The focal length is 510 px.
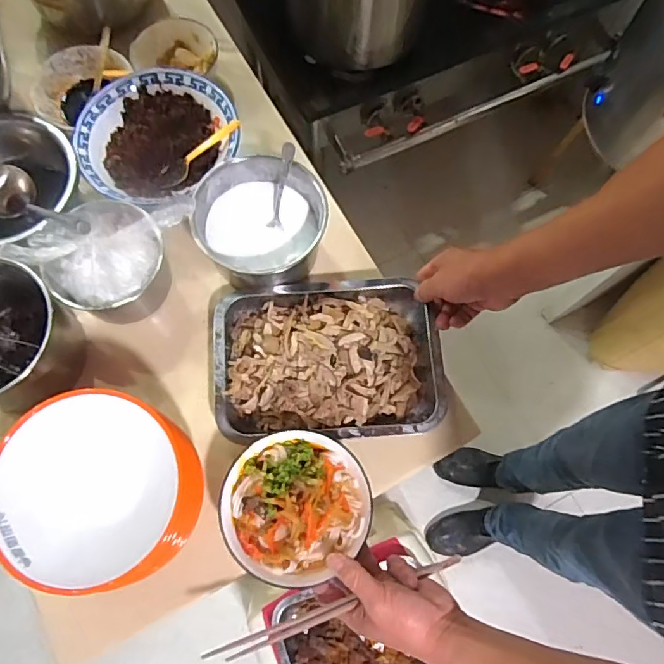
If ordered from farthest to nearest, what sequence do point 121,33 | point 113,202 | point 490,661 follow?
point 121,33 > point 113,202 > point 490,661

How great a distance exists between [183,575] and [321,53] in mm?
1202

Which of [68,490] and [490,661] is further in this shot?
[68,490]

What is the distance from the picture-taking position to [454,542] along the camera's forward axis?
3.836 feet

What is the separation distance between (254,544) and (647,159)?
1.536 feet

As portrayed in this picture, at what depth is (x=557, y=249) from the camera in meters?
0.461

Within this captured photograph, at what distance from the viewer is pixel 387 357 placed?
57.4cm

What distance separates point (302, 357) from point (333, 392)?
2.06 inches

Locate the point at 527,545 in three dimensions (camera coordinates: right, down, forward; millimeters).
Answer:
(398, 437, 1010)

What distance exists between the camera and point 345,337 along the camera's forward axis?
1.887 ft

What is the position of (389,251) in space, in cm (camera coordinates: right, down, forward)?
(16.3, -22.4, 145.1)

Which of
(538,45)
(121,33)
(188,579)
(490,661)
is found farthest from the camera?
(538,45)

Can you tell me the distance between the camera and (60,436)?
0.494m

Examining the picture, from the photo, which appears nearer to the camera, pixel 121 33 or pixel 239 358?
pixel 239 358

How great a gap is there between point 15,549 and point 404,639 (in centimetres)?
34.8

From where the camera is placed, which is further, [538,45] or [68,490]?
[538,45]

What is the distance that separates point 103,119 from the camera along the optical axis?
0.646 m

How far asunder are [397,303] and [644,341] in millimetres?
919

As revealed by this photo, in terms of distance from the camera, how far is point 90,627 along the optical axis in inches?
19.37

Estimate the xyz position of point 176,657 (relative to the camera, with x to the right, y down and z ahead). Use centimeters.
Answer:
(-37.4, 78.7, 117.7)

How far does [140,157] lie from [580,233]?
1.674ft

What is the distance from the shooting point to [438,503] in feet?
3.996

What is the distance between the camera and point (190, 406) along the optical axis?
58.4 cm
